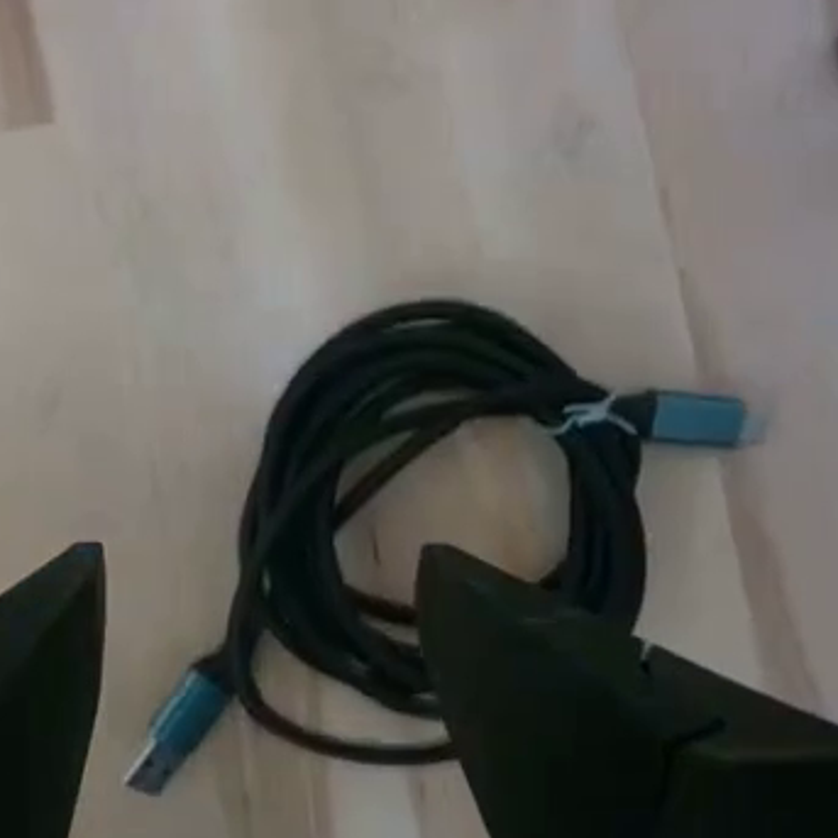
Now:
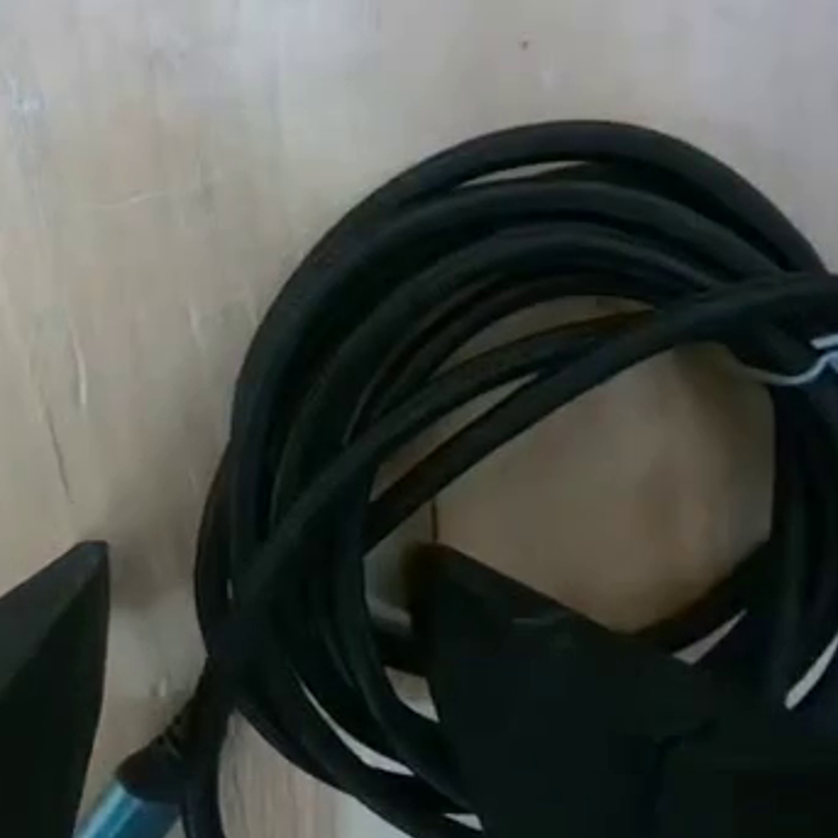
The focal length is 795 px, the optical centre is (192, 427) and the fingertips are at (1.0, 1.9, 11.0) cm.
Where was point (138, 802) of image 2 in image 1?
[206, 681]
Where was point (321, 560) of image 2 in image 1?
[308, 529]
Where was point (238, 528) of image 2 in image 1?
[262, 508]
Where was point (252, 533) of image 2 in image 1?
[270, 510]
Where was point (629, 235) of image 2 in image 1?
[463, 356]
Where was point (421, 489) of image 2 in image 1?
[364, 492]
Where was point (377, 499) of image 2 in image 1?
[340, 500]
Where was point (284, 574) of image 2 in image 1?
[283, 535]
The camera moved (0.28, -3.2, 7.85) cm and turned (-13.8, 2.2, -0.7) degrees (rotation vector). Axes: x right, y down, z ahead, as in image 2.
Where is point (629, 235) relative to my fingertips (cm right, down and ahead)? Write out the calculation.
Same point in image 1: (463, 356)
Lens distortion: small
Without the rotation = (463, 356) rotated by (13.8, -2.2, 0.7) degrees = (444, 160)
Shift in x = 444 − 629 = -185 px
Pixels from centre = 444 − 192 = 252 px
Depth = (focal length × move right − pixels from centre × move ahead) / shift = (795 × 0.28 − 252 × 7.85) / (-185) = (222.6 − 1978.2) / (-185) = -1755.6 / (-185) = 9.5 cm
Right of the camera = (x − centre x) × depth / focal length = (629 − 192) × 9.5 / 795 = 5.2 cm
Down from the camera = (y − centre y) × depth / focal length = (235 − 427) × 9.5 / 795 = -2.3 cm
From the fingertips = (right, down, depth) − fingertips = (5.2, -2.3, 9.5) − (1.0, 1.9, 11.0) = (4.2, -4.2, -1.5) cm
Would the fingertips close on that exact spot? no
